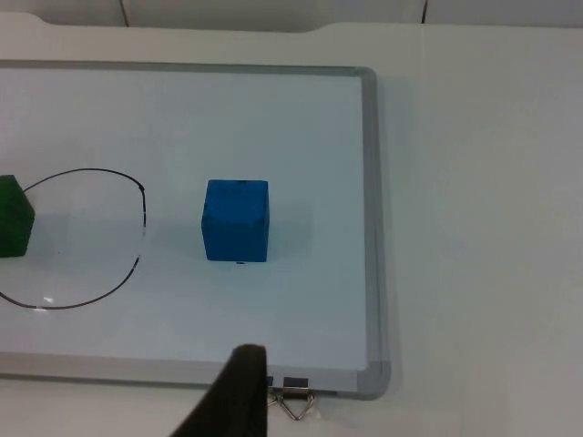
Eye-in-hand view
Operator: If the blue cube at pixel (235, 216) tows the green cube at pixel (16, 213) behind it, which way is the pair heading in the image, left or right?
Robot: right
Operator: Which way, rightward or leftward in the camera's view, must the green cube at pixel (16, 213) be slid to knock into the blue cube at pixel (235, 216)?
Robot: rightward
